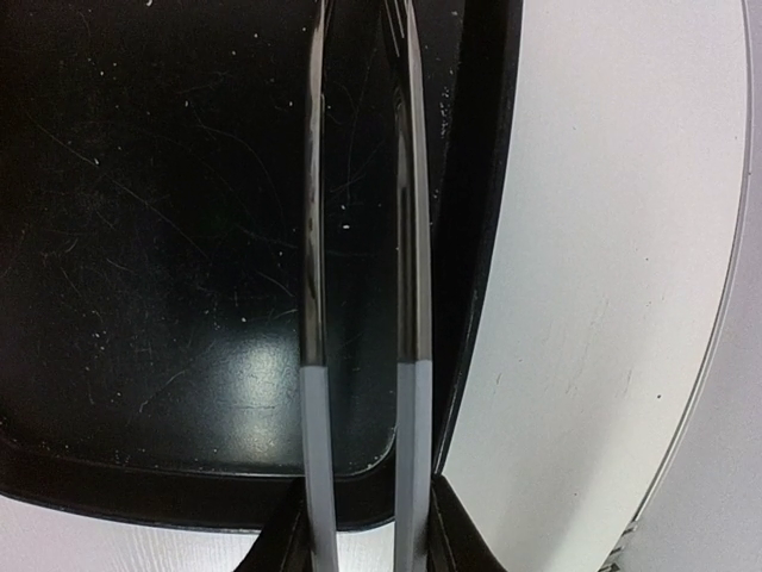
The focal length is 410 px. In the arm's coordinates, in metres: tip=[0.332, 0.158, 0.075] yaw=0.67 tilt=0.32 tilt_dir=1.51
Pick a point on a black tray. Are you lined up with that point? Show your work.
Black tray: at (151, 116)
Where the gripper would land: (328, 371)
Error right in the picture ~ -0.066 m
Error up in the picture ~ 0.106 m
Picture right, in the arm's axes = (cos(yaw), sin(yaw)) = (cos(0.67), sin(0.67)) = (0.784, 0.621)
Picture up, in the arm's axes = (-sin(yaw), cos(yaw)) = (-0.621, 0.784)
Move = error right * picture right + error up * picture up = -0.066 * (0.784, 0.621) + 0.106 * (-0.621, 0.784) = (-0.118, 0.042) m
New position = tip + move = (0.332, 0.158) + (-0.118, 0.042) = (0.214, 0.200) m
Length of the move = sqrt((-0.118)**2 + 0.042**2) = 0.125 m
Lined up (within 0.02 m)? 0.125 >= 0.02, so no
